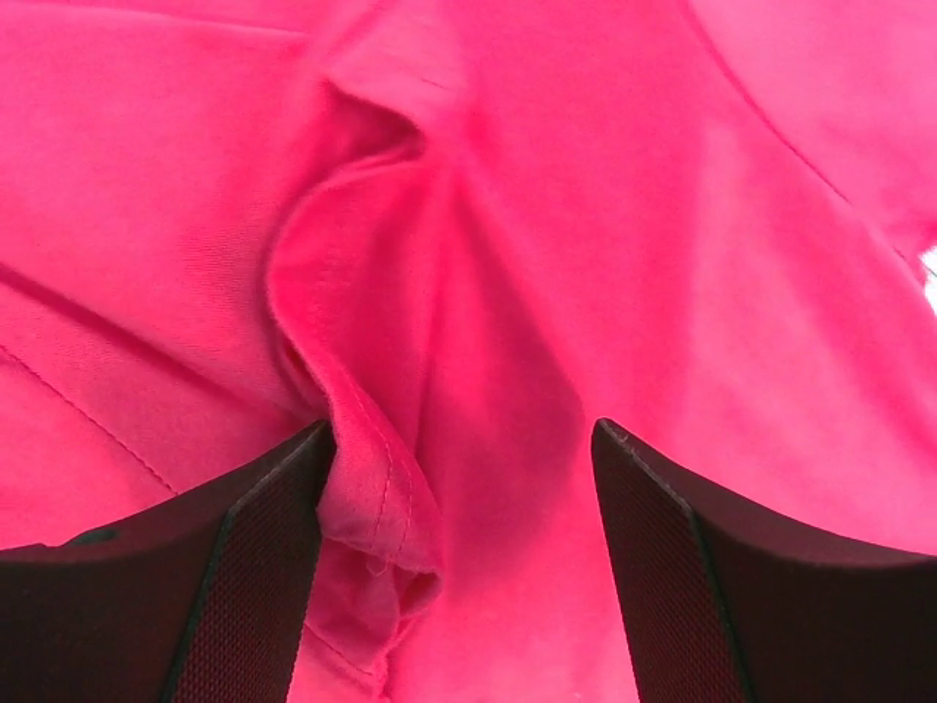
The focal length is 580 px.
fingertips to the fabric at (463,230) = 5 cm
